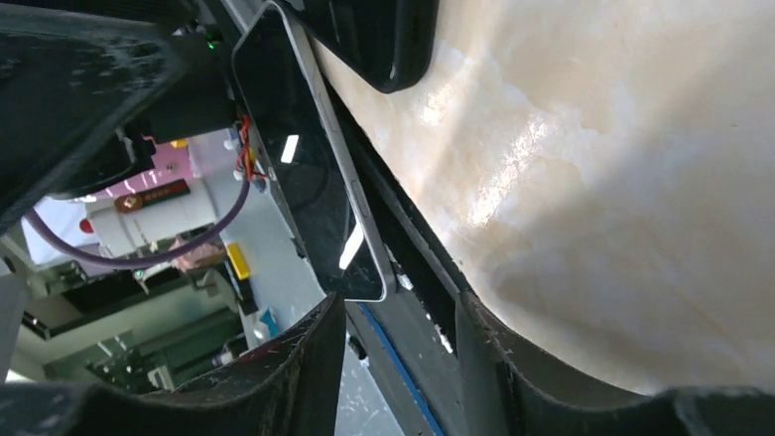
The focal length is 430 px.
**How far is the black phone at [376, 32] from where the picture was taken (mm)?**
125 millimeters.

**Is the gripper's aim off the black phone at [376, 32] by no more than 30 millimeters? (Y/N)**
N.

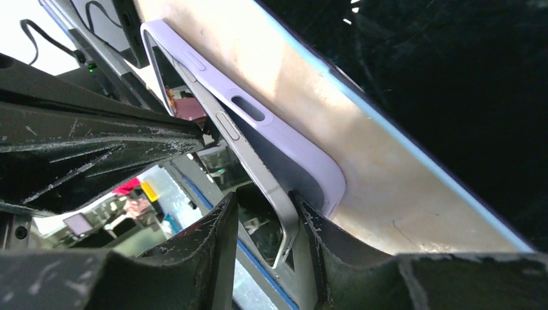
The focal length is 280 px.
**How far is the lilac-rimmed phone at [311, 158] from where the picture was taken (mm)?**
109 millimeters.

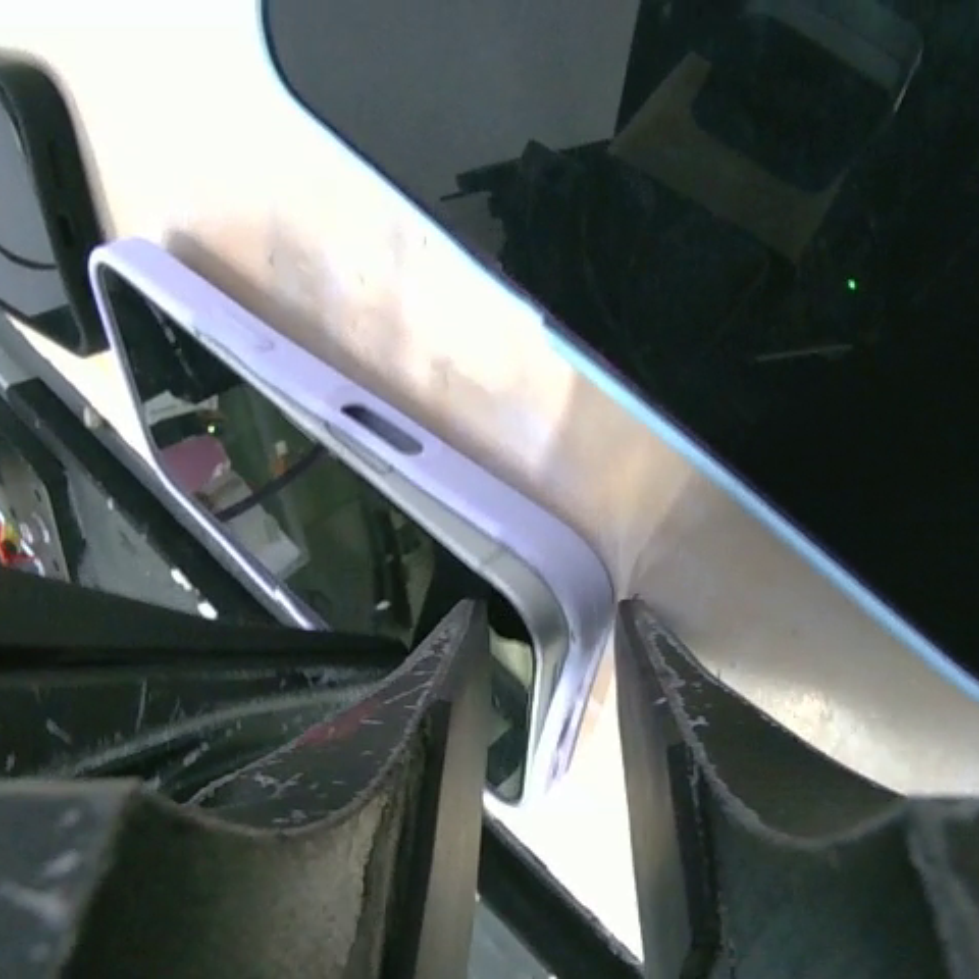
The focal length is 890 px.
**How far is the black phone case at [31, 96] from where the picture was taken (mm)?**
213 millimeters.

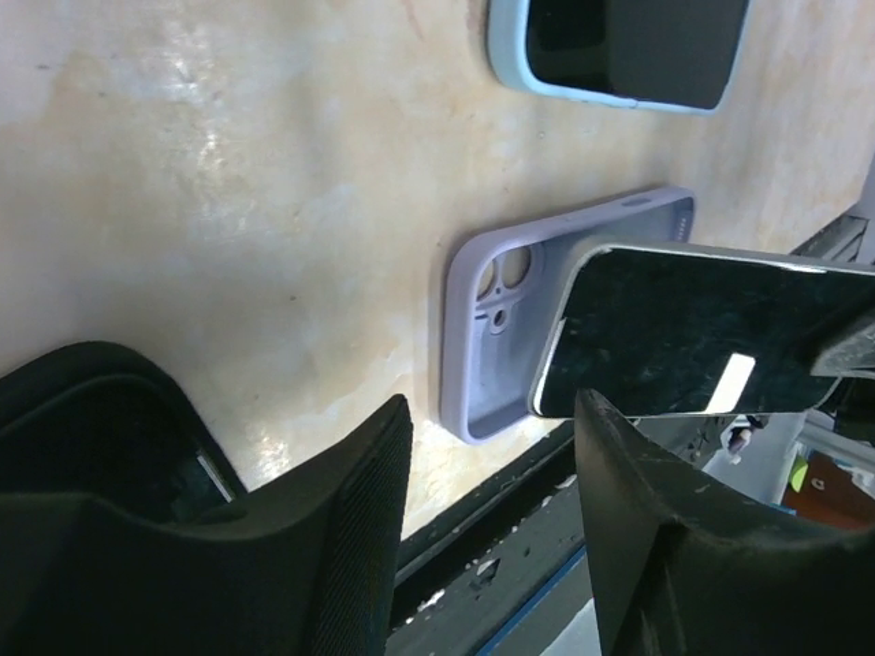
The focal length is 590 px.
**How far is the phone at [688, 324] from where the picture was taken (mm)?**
208 millimeters.

